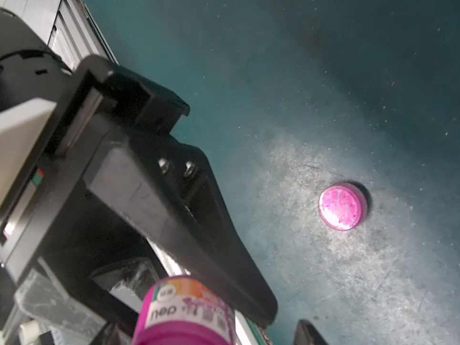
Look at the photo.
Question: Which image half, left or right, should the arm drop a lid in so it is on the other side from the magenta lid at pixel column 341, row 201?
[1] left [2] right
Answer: 1

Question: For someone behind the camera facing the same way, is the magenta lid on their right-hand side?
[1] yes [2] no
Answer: 1

